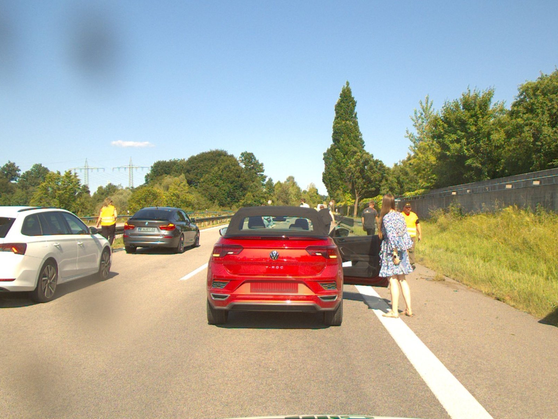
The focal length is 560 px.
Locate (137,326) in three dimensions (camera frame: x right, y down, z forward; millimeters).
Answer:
(-1814, 1435, 7320)

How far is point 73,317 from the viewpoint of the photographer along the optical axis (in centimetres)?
803

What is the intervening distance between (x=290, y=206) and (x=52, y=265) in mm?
4058

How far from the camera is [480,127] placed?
1147 inches

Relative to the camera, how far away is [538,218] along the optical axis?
1798 cm

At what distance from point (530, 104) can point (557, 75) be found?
2.15 metres

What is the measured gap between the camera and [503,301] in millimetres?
9465

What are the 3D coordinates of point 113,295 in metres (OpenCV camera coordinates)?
(-2.86, 1.42, 9.90)

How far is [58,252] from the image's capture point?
939cm

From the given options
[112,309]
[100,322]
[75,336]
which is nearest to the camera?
[75,336]

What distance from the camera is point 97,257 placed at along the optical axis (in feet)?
37.0

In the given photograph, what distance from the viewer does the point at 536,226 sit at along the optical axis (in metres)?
16.8

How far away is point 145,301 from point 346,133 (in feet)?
183

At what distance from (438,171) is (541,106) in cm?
1380

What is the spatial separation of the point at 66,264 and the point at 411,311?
5.82 metres

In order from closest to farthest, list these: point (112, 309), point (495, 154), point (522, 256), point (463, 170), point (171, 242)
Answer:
point (112, 309), point (522, 256), point (171, 242), point (495, 154), point (463, 170)

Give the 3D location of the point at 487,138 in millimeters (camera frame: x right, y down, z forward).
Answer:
(10800, -3492, 28785)

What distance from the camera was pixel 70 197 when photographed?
72389mm

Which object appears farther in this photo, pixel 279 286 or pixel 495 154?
pixel 495 154

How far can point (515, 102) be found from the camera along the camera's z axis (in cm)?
2266

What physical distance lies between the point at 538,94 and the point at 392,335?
16.9m

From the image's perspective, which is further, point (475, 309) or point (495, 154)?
point (495, 154)

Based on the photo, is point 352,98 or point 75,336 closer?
point 75,336
